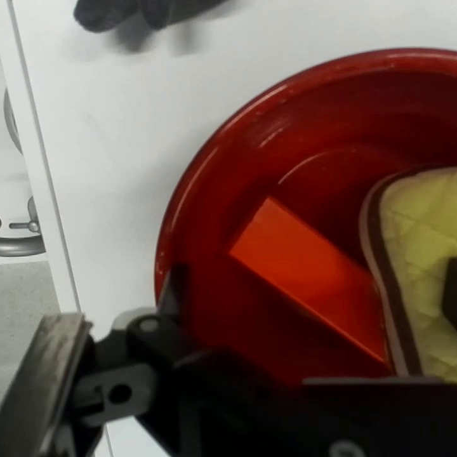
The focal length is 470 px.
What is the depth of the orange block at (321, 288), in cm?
18.9
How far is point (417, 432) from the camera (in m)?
0.083
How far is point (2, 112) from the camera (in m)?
0.578
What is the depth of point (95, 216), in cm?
21.3
